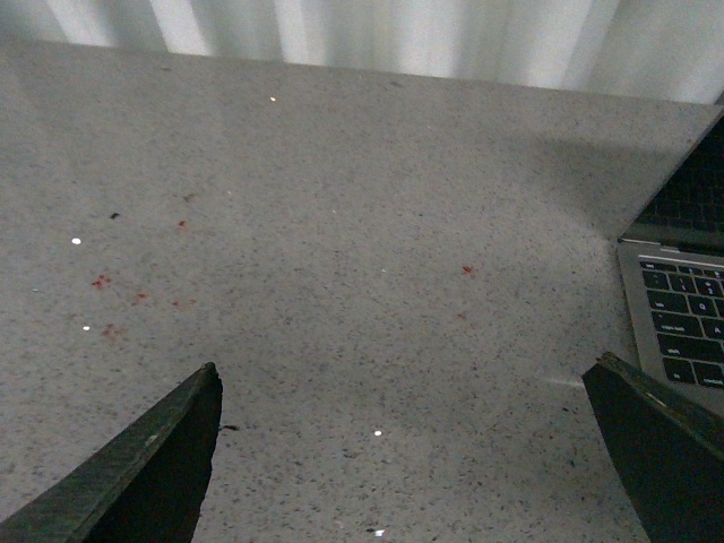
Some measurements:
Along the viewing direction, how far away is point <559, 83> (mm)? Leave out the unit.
524
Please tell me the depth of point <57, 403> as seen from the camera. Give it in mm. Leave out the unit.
289
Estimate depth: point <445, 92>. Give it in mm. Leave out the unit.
551
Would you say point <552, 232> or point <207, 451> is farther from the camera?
point <552, 232>
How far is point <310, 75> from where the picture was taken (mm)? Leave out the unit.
576
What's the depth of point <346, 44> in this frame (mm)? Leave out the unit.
533
